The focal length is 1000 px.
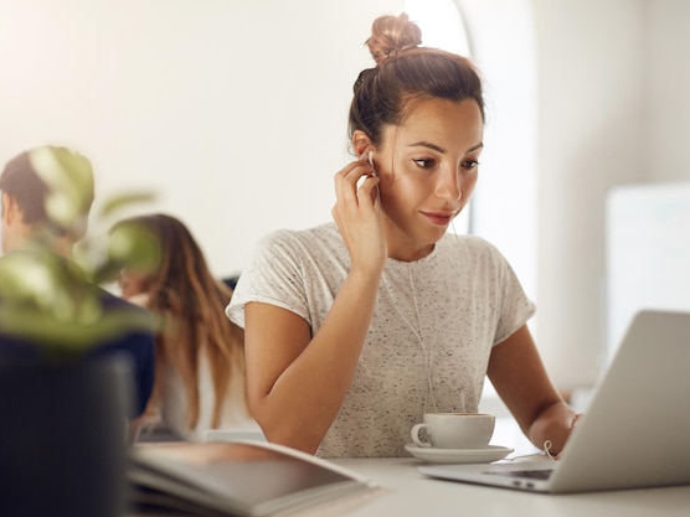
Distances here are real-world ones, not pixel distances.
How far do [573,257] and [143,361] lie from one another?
12.4 ft

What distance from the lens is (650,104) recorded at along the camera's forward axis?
5.79 meters

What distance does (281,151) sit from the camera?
4.48 metres

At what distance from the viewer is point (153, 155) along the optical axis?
13.2 feet

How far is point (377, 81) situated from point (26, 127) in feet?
7.19

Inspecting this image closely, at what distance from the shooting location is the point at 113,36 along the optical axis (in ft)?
12.9

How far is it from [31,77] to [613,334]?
3.12 metres

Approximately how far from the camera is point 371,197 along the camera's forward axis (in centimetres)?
179

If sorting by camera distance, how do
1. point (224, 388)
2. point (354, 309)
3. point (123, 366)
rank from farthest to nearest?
1. point (224, 388)
2. point (354, 309)
3. point (123, 366)

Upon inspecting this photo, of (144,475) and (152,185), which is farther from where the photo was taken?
(152,185)

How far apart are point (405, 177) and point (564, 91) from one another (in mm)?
3898

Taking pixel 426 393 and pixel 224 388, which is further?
pixel 224 388

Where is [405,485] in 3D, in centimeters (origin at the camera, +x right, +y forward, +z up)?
(6, 105, -24)

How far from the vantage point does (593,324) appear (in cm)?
550

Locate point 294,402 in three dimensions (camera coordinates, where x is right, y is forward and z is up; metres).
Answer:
(-0.08, 1.55, -0.22)

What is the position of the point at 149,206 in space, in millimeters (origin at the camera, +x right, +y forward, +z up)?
(-763, 3906, 204)

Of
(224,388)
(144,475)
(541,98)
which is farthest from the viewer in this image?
(541,98)

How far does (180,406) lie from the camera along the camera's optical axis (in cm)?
277

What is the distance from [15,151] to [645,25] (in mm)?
3827

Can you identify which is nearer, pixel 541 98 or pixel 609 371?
pixel 609 371

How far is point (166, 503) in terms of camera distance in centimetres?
72

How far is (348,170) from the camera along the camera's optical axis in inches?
71.4

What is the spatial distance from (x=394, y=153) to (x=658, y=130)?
4338mm
